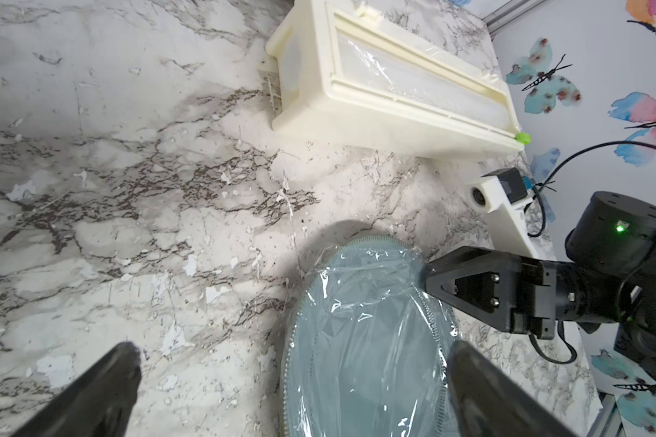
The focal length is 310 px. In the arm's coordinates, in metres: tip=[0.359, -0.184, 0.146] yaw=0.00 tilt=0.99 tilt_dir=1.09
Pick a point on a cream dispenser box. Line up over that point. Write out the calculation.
Cream dispenser box: at (392, 85)
Going straight down, the gripper lands at: (167, 329)
Gap right in the picture: about 0.140 m
Gap up in the picture: about 0.176 m
Picture right, in the arm's axes = (cos(yaw), sin(yaw)) = (cos(0.00), sin(0.00)) = (1.000, 0.000)
Picture up, in the arm's axes = (-sin(yaw), cos(yaw)) = (0.000, 1.000)
Move = gap right * picture right + gap up * picture up = 0.140 * (1.000, 0.000) + 0.176 * (0.000, 1.000) = (0.140, 0.176) m
Target = tip + move = (0.359, -0.184) + (0.140, 0.176) = (0.499, -0.008) m
Distance to move = sqrt(0.140^2 + 0.176^2) = 0.225 m
Already lined up (within 0.02 m)? 0.225 >= 0.02, so no
